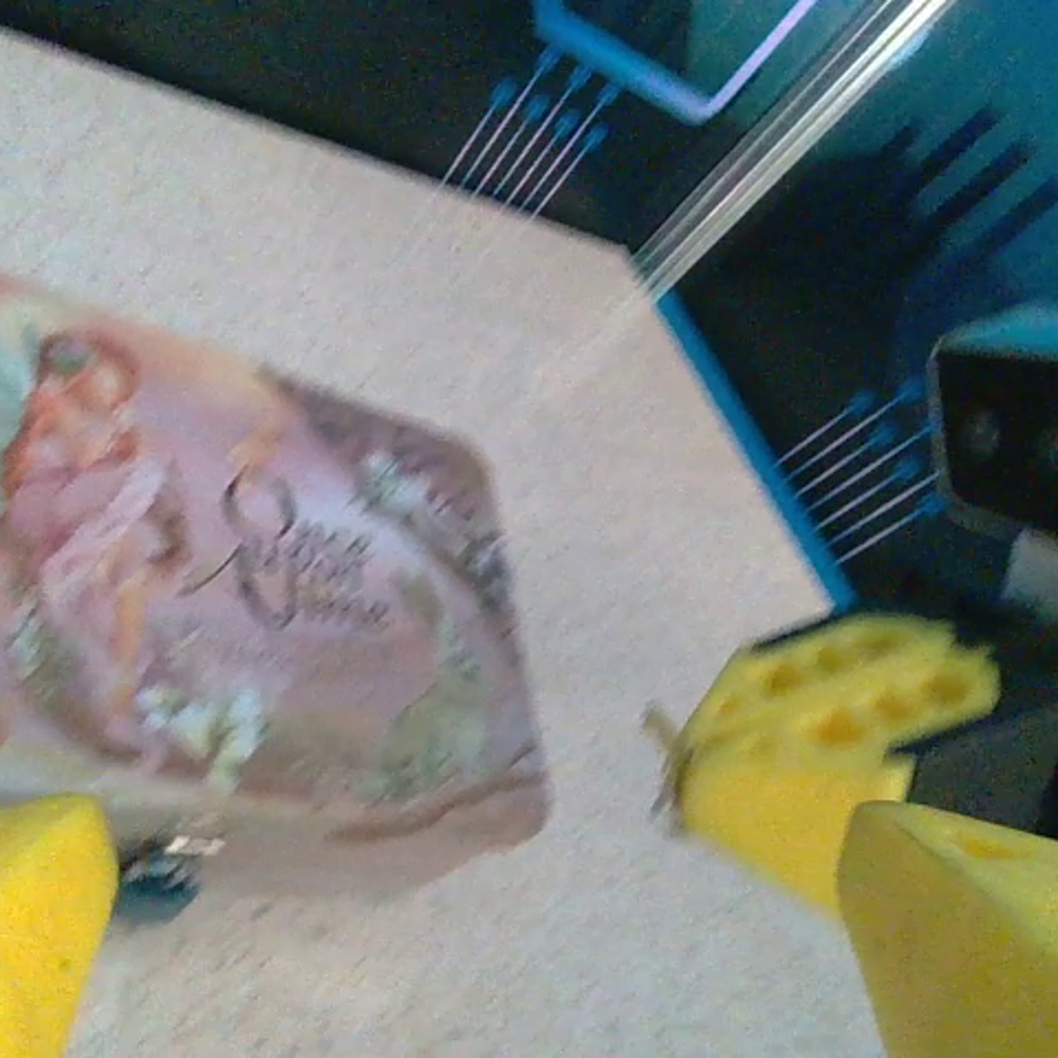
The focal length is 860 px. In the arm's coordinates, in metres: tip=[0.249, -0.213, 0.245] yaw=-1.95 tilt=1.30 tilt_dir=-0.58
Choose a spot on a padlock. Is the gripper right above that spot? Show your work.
Padlock: at (170, 867)
Spot straight below the gripper: below the picture
Gap right in the picture ~ 0.020 m
Gap up in the picture ~ 0.058 m
Picture right, in the arm's axes = (cos(yaw), sin(yaw)) = (cos(-1.95), sin(-1.95)) = (-0.370, -0.929)
Picture up, in the arm's axes = (-sin(yaw), cos(yaw)) = (0.929, -0.370)
Move = gap right * picture right + gap up * picture up = 0.020 * (-0.370, -0.929) + 0.058 * (0.929, -0.370) = (0.046, -0.040) m
New position = tip + move = (0.249, -0.213) + (0.046, -0.040) = (0.295, -0.253) m
Distance to move = sqrt(0.046**2 + (-0.040)**2) = 0.061 m
Lined up (within 0.02 m)? 0.061 >= 0.02, so no
